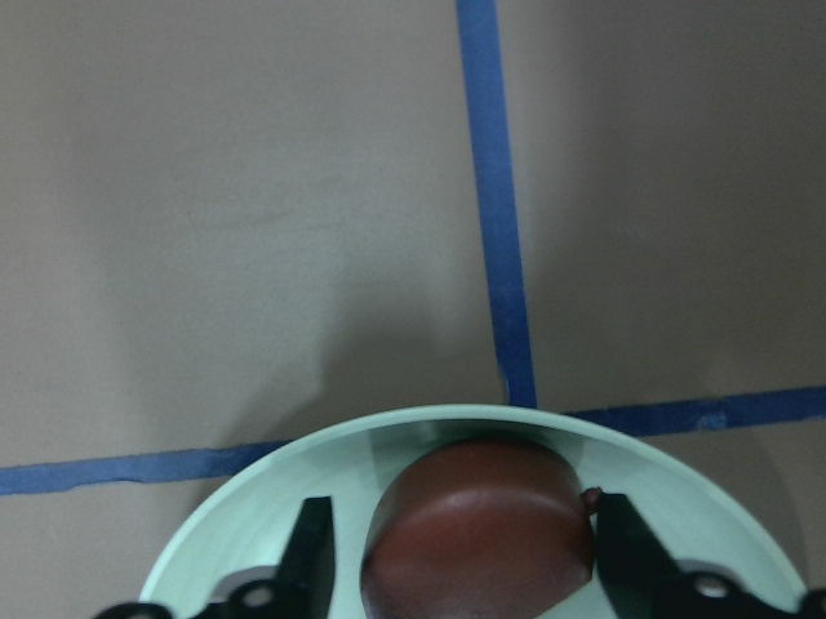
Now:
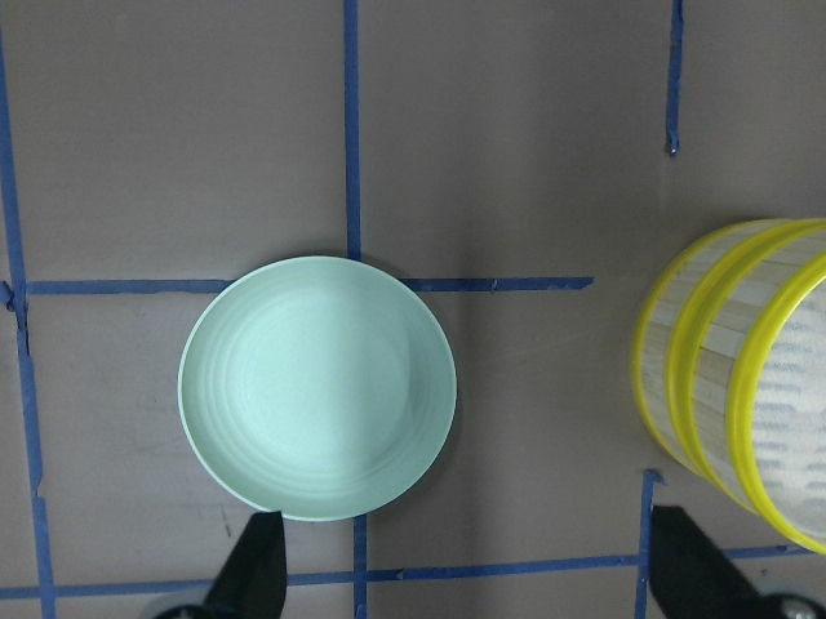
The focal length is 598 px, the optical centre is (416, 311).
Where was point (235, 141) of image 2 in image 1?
[167, 106]
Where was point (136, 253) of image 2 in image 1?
[5, 411]
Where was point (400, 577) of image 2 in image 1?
out of view
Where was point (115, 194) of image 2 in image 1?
out of view
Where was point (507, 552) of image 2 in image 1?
out of view
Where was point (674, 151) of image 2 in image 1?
out of view
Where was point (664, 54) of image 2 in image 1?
out of view
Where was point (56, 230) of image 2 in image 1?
out of view
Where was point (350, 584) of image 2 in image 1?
out of view
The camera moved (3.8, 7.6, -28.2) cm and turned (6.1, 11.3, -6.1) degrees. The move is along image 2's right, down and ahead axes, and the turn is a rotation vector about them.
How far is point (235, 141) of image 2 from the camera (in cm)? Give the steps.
In image 1: (167, 106)
Lens distortion: small
With the camera's turn undone = (167, 106) rotated by (-6.1, -11.3, 6.1) degrees = (49, 124)
Disparity in x = 49 - 235 = -186 px
Pixels from centre = 49 - 416 = -367 px
Depth = (focal length · move right - pixels from centre · move ahead) / disparity = (598 · 3.8 - (-367) · (-28.2)) / (-186) = (2272.4 - 10349.4) / (-186) = -8077 / (-186) = 43.4 cm
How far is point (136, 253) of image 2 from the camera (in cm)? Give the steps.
In image 1: (5, 411)
Lens distortion: small
With the camera's turn undone = (5, 411) rotated by (-6.1, -11.3, 6.1) degrees = (-227, 442)
Disparity in x = -227 - 136 = -363 px
Pixels from centre = -227 - 416 = -643 px
Depth = (focal length · move right - pixels from centre · move ahead) / disparity = (598 · 3.8 - (-643) · (-28.2)) / (-363) = (2272.4 - 18132.6) / (-363) = -15860.2 / (-363) = 43.7 cm
